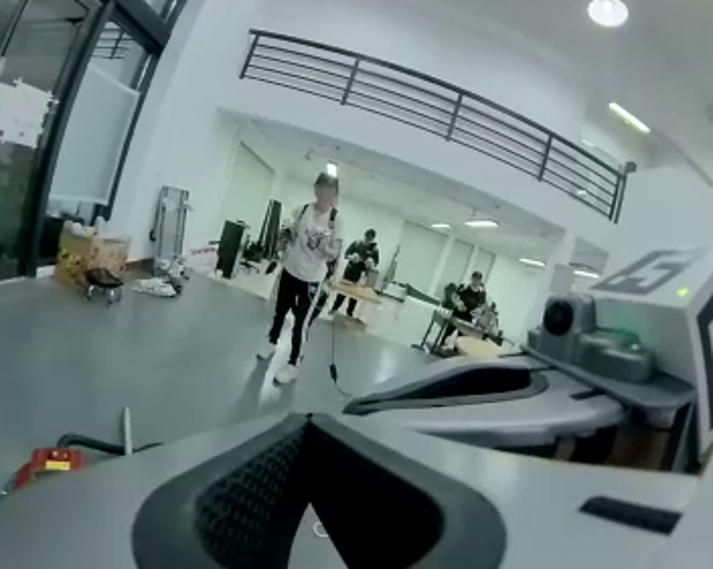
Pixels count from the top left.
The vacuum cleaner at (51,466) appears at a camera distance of 47 cm.
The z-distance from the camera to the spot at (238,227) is 539 cm.
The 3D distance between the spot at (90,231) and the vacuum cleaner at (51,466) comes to 245 cm.
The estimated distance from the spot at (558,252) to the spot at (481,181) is 179 cm.
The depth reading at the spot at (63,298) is 182 cm.
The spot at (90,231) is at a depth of 207 cm.
